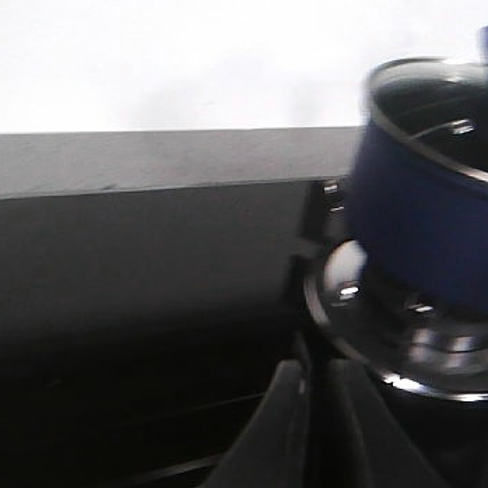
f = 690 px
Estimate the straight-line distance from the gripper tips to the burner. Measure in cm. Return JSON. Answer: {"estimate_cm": 31.9}
